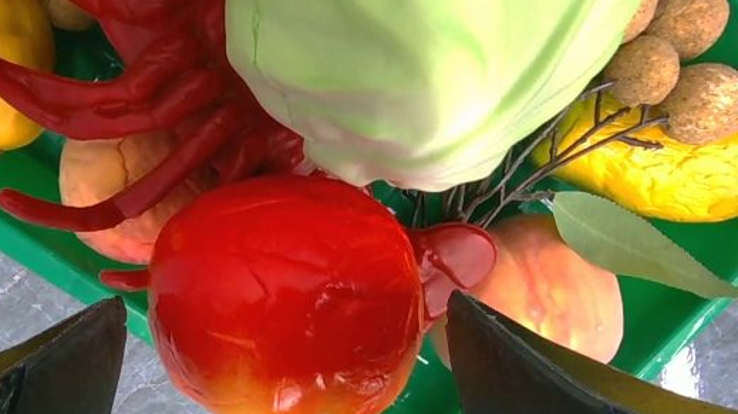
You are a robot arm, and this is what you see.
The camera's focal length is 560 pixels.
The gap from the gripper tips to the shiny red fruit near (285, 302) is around 2.0 centimeters.
